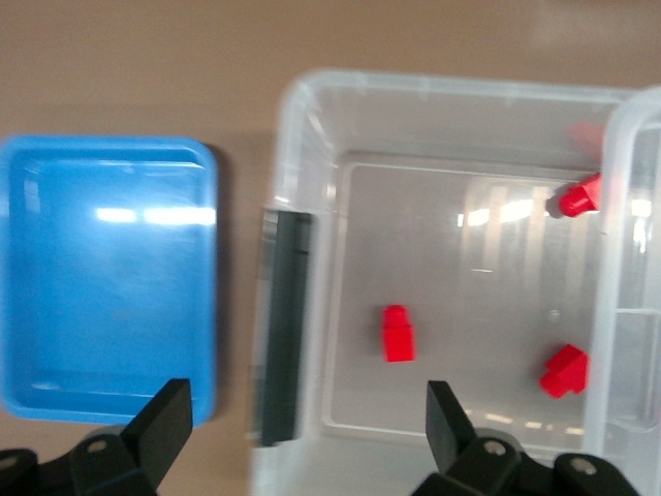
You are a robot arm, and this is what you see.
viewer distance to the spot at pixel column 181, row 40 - 46 cm
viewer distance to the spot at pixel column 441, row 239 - 45 cm
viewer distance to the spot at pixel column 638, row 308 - 29 cm
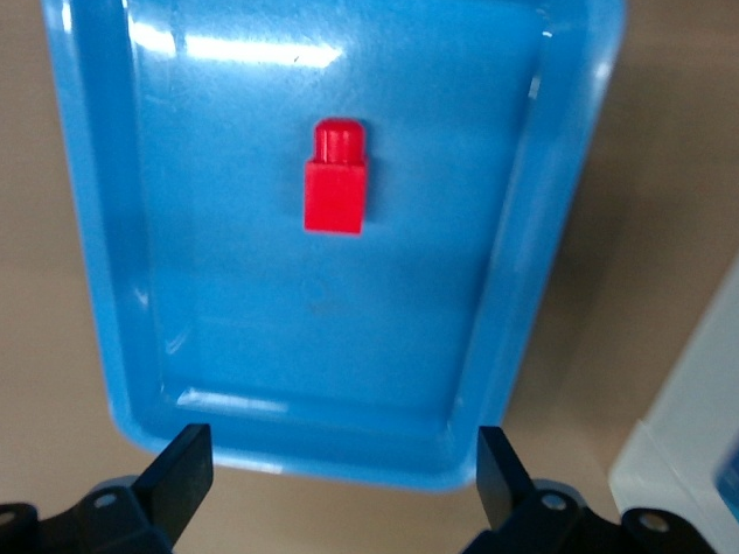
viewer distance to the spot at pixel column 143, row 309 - 30 cm
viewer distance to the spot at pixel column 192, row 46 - 24 cm
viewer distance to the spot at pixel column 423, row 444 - 33 cm
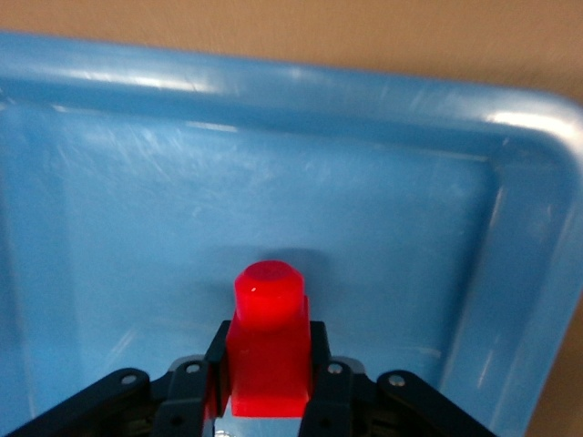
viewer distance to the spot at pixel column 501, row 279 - 15 cm
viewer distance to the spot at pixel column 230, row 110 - 12 cm
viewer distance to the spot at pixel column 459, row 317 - 16 cm
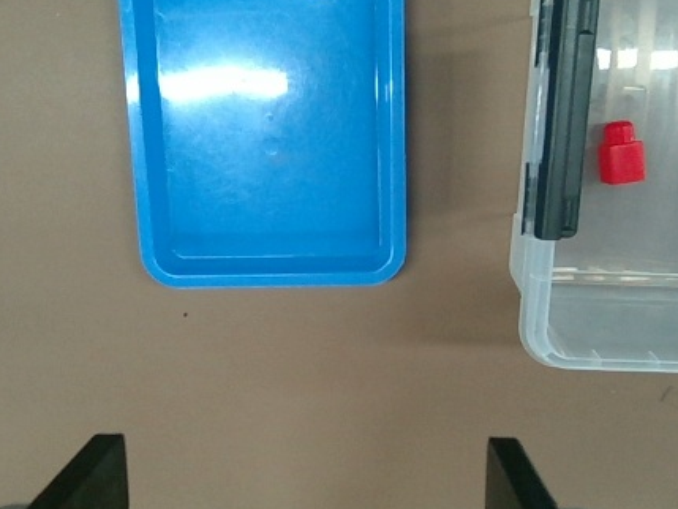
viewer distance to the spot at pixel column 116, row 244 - 64 cm
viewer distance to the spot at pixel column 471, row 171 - 61 cm
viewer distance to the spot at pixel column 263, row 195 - 62 cm
